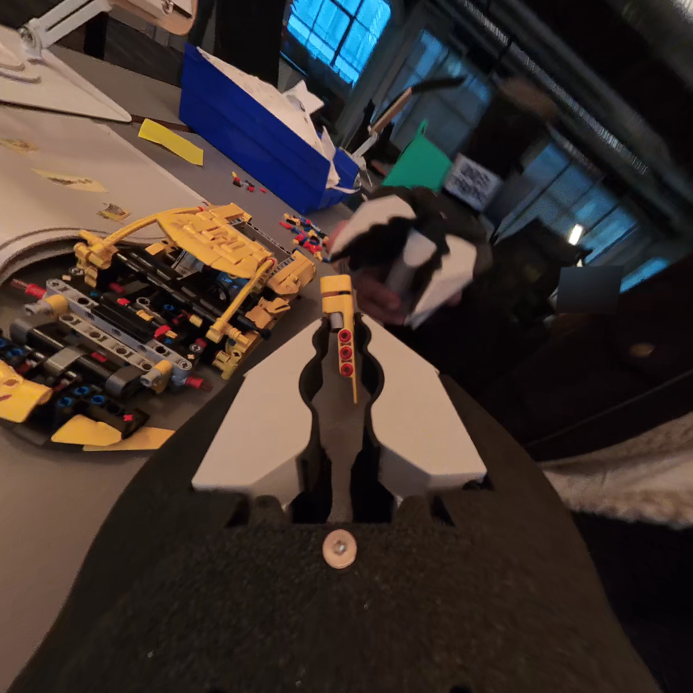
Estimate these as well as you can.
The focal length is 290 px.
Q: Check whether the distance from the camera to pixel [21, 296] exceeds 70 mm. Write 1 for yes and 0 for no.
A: 1
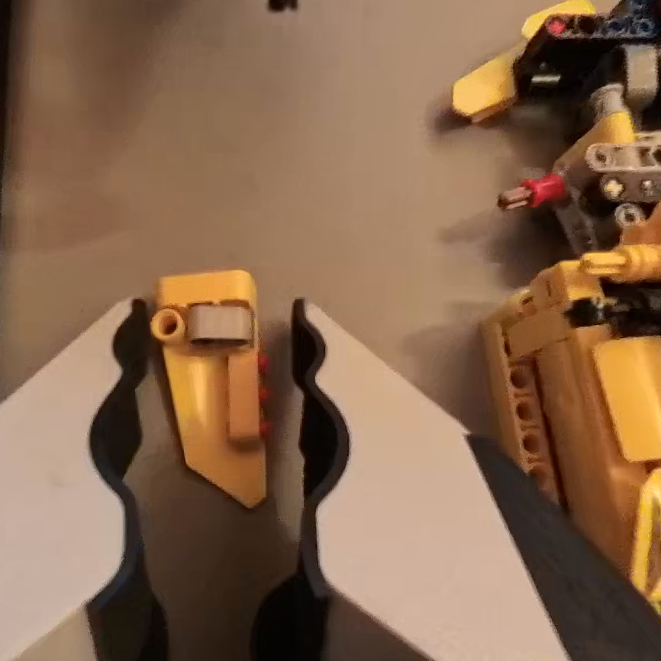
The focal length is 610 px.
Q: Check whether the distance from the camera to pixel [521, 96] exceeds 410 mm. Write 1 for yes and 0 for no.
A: 0
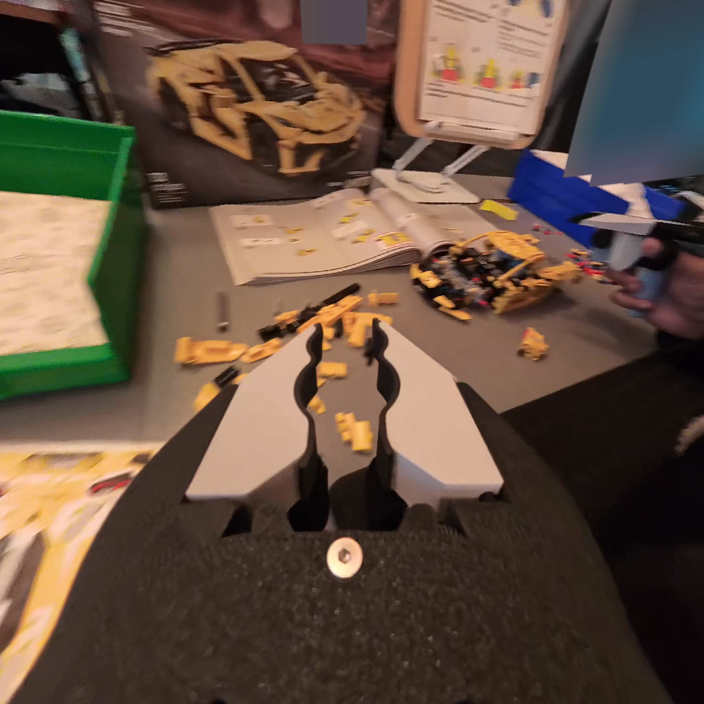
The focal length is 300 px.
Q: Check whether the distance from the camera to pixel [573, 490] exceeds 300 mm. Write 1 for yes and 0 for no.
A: 0
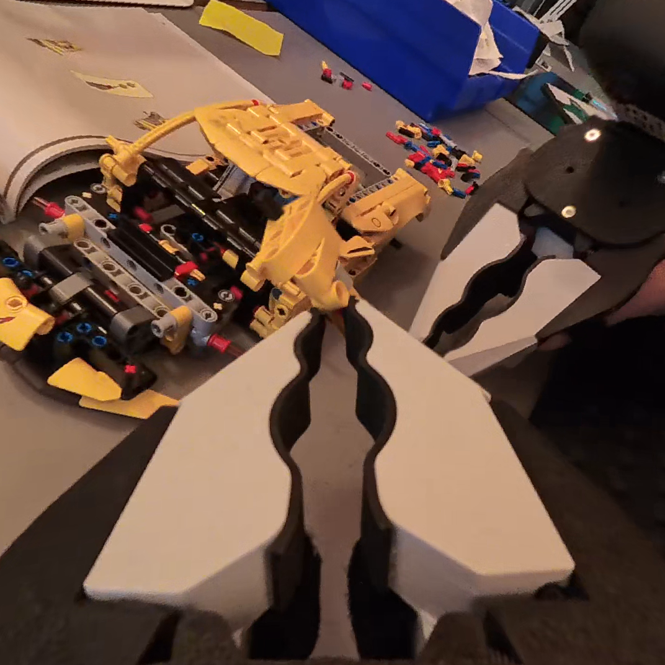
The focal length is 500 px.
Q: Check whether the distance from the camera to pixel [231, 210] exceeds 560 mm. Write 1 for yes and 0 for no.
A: 0
